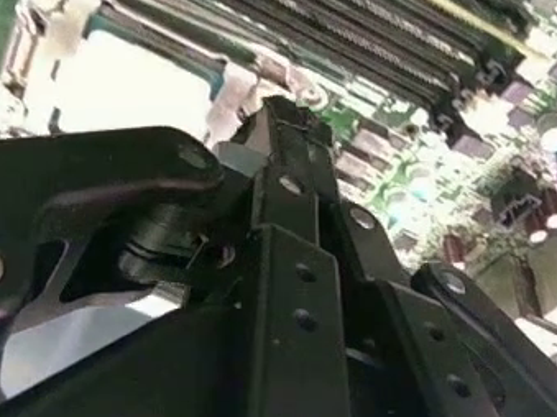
- I'd like the distance from the camera to point (240, 297). Report lengths in millimeters.
= 89
- I'd like the distance from the camera to the cpu @ (130, 79). Report lengths in millimeters.
= 190
- I'd like the distance from the camera to point (534, 376). Report lengths in millimeters.
= 103
- I'd like the distance from the camera to point (94, 191). Report lengths in millimeters.
= 89
- I'd like the distance from the camera to point (97, 365). Report lengths in millimeters.
= 70
- I'd like the distance from the camera to point (400, 380). Report lengths in millimeters.
= 87
- Can you tell how far point (20, 20) is from the camera? Report lengths in millimeters.
= 181
- 400 millimeters: is point (9, 63) farther than that from the camera? Return a boolean.
= False
